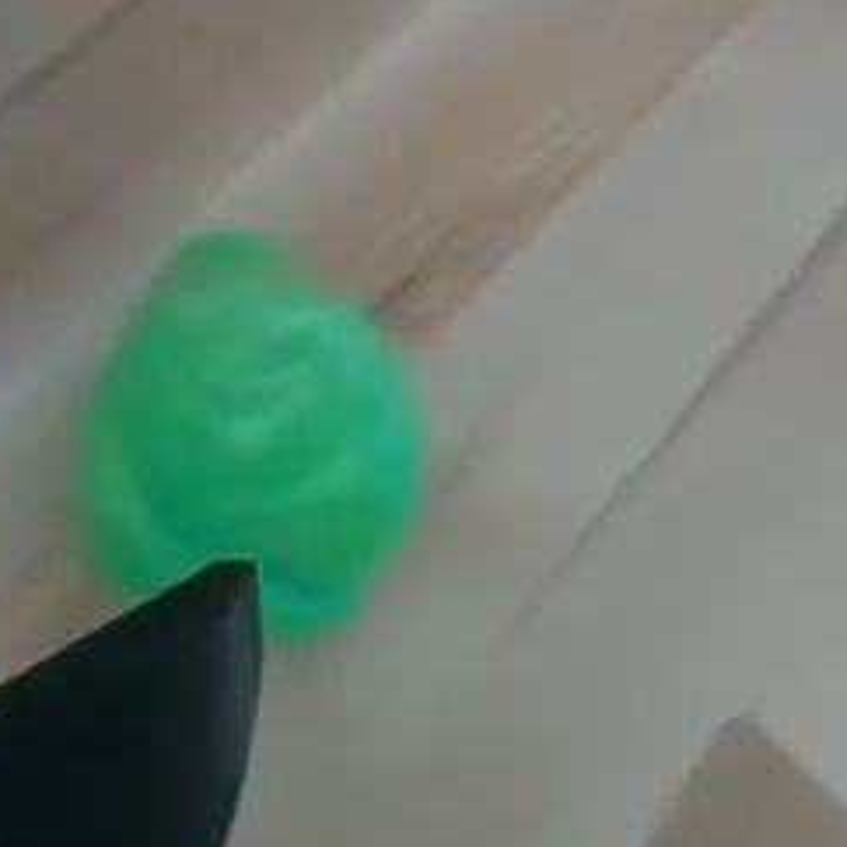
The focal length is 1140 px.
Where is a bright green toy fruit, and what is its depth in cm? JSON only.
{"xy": [253, 428], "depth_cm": 14.6}
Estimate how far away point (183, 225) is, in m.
0.19
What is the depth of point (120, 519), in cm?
14.8
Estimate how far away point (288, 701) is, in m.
0.18
